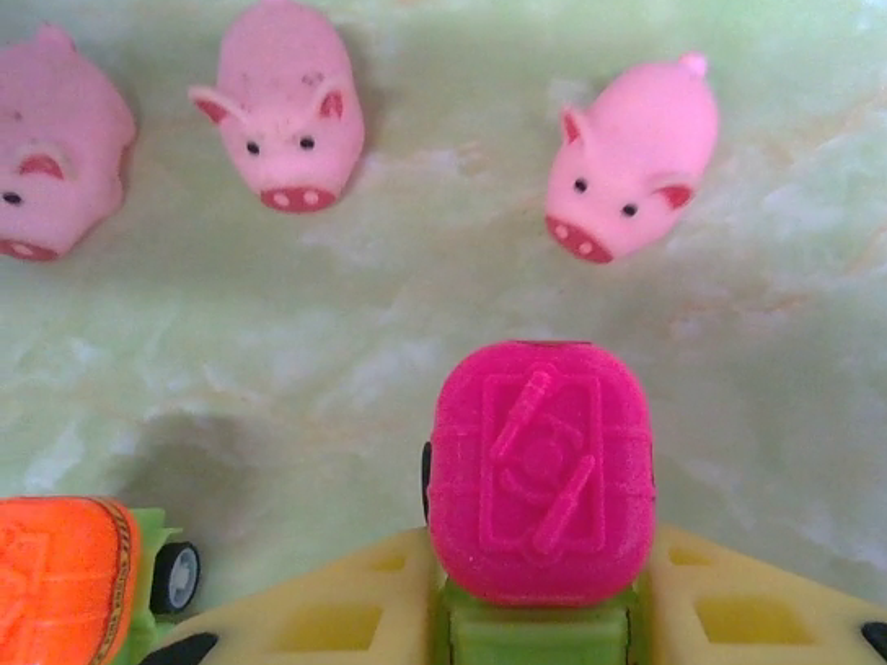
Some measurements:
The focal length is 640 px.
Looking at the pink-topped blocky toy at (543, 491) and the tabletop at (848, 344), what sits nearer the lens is the pink-topped blocky toy.
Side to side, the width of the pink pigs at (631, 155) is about 3.2 centimetres.
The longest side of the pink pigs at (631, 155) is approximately 4.5 centimetres.
